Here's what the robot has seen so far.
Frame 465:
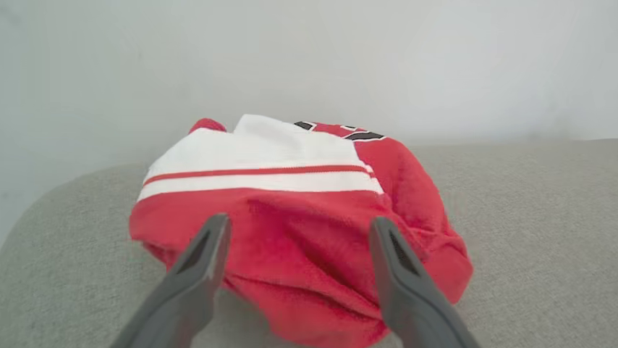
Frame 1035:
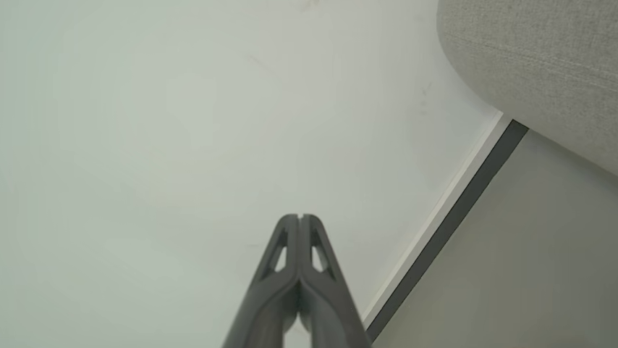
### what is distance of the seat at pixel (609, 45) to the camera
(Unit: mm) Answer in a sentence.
The distance between the lens and the seat at pixel (609, 45) is 190 millimetres.

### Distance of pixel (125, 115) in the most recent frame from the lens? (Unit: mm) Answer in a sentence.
The camera sees pixel (125, 115) in the most recent frame at a depth of 536 millimetres.

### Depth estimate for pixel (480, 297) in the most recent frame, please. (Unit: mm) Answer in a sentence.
The distance between the lens and pixel (480, 297) in the most recent frame is 614 millimetres.

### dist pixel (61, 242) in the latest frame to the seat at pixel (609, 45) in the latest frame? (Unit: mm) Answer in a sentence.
The estimated distance from the seat at pixel (609, 45) in the latest frame to pixel (61, 242) in the latest frame is 769 millimetres.

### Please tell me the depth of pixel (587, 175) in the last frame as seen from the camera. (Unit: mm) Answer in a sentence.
Pixel (587, 175) in the last frame is at a depth of 514 millimetres.

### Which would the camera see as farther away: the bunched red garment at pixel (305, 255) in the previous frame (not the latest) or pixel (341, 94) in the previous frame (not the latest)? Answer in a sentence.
Of the pair the bunched red garment at pixel (305, 255) in the previous frame (not the latest) and pixel (341, 94) in the previous frame (not the latest), the one farther out is pixel (341, 94) in the previous frame (not the latest).

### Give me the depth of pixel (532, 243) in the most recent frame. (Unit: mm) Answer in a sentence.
Pixel (532, 243) in the most recent frame lies at roughly 556 millimetres from the camera.

